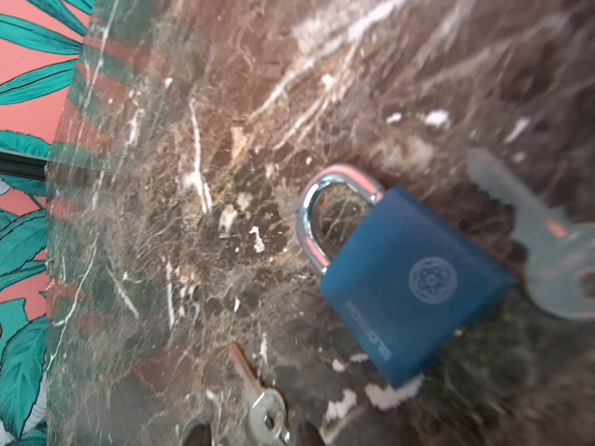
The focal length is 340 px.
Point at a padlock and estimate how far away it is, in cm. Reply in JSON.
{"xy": [415, 283], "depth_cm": 8.3}
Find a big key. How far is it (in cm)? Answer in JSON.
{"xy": [568, 256], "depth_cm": 7.1}
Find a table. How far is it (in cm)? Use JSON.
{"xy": [293, 61], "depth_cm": 14.1}
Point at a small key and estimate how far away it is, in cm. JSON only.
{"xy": [264, 403], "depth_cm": 14.1}
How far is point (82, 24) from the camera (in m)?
0.47
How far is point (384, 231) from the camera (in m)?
0.09
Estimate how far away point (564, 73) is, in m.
0.07
